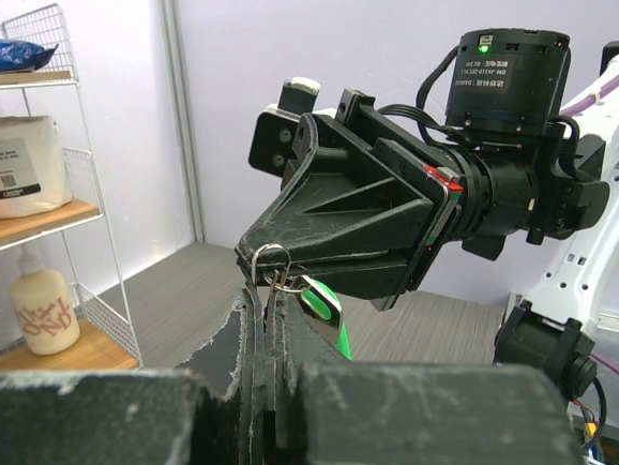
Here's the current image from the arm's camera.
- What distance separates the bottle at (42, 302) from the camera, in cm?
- About 60.8 centimeters.
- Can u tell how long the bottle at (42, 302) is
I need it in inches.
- About 6.4 inches.
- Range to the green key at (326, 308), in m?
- About 0.151 meters.
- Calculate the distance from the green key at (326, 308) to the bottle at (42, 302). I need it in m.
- About 0.585 meters.
